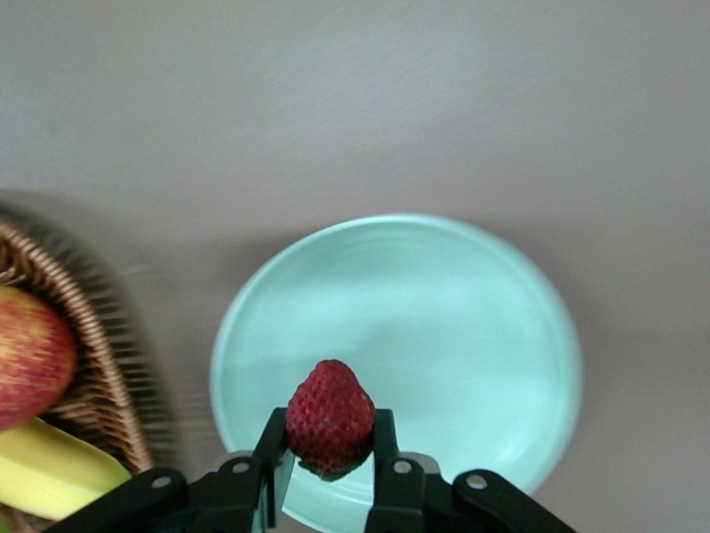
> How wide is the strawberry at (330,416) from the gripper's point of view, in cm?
3.1 cm
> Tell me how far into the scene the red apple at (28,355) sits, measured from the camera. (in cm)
20.2 cm
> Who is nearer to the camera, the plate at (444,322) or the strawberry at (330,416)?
the strawberry
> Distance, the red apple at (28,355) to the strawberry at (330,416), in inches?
6.4 in
